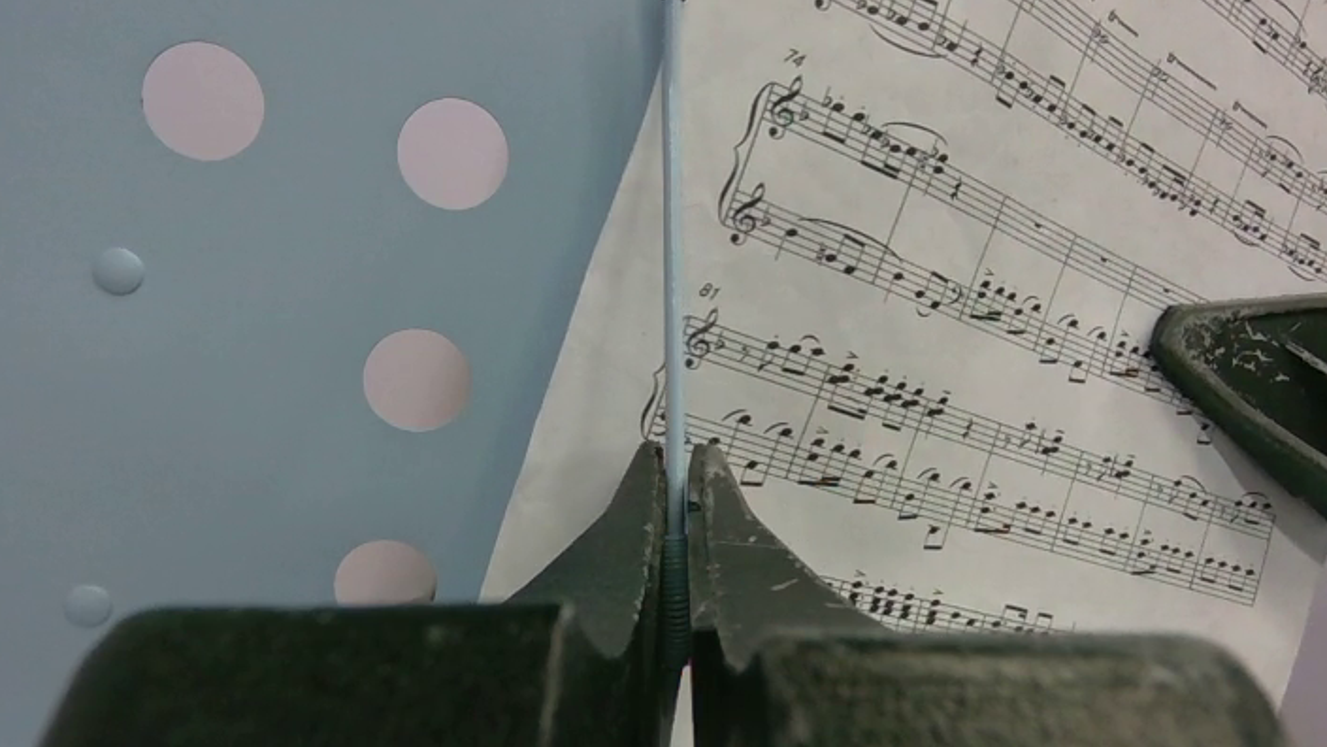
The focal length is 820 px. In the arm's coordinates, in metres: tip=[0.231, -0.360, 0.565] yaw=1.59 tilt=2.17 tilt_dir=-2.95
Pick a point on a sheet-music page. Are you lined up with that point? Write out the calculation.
Sheet-music page: at (1001, 246)
Going straight down, the gripper lands at: (682, 464)
Error right in the picture ~ 0.059 m
Error up in the picture ~ 0.037 m
Picture right, in the arm's axes = (cos(yaw), sin(yaw)) = (cos(1.59), sin(1.59)) = (-0.019, 1.000)
Picture up, in the arm's axes = (-sin(yaw), cos(yaw)) = (-1.000, -0.019)
Move = error right * picture right + error up * picture up = 0.059 * (-0.019, 1.000) + 0.037 * (-1.000, -0.019) = (-0.038, 0.058) m
New position = tip + move = (0.231, -0.360) + (-0.038, 0.058) = (0.193, -0.302) m
Length of the move = sqrt((-0.038)**2 + 0.058**2) = 0.069 m
Lined up (within 0.02 m)? 0.069 >= 0.02, so no
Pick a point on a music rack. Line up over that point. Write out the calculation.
Music rack: at (153, 432)
Going straight down, the gripper lands at: (682, 464)
Error right in the picture ~ -0.096 m
Error up in the picture ~ 0.001 m
Picture right, in the arm's axes = (cos(yaw), sin(yaw)) = (cos(1.59), sin(1.59)) = (-0.019, 1.000)
Picture up, in the arm's axes = (-sin(yaw), cos(yaw)) = (-1.000, -0.019)
Move = error right * picture right + error up * picture up = -0.096 * (-0.019, 1.000) + 0.001 * (-1.000, -0.019) = (0.001, -0.096) m
New position = tip + move = (0.231, -0.360) + (0.001, -0.096) = (0.232, -0.456) m
Length of the move = sqrt(0.001**2 + (-0.096)**2) = 0.096 m
Already lined up (within 0.02 m)? 0.096 >= 0.02, so no
